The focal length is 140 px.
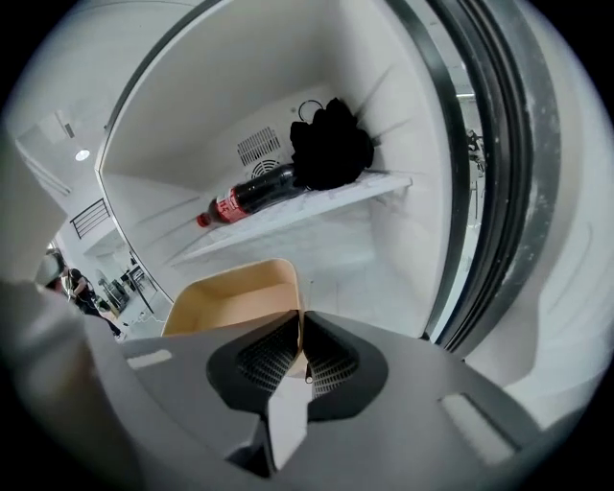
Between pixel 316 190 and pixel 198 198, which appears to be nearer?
pixel 316 190

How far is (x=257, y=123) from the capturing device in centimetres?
22.7

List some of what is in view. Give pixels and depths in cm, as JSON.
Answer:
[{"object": "container", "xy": [231, 297], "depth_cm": 16.3}, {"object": "cola bottle", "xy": [251, 193], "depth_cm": 22.9}]

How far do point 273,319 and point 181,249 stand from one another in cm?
25.7

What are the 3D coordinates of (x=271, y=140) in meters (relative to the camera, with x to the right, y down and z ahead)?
(-0.067, -0.193, 0.243)

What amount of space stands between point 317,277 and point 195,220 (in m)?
0.321

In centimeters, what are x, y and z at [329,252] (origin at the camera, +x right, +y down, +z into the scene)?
(5.7, 3.0, 34.4)

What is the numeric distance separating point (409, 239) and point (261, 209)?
0.732ft

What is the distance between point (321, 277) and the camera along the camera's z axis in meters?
0.361

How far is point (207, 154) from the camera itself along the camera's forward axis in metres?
0.258

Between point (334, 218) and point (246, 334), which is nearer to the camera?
point (246, 334)

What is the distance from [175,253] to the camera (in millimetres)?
212

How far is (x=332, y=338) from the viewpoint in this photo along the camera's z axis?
0.236 ft

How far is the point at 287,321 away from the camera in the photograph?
91mm

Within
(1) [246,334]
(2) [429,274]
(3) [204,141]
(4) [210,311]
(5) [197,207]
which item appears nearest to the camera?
(1) [246,334]

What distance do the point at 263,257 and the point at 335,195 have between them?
0.954ft

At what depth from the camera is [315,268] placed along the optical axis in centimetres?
37.2

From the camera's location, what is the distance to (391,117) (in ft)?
0.289
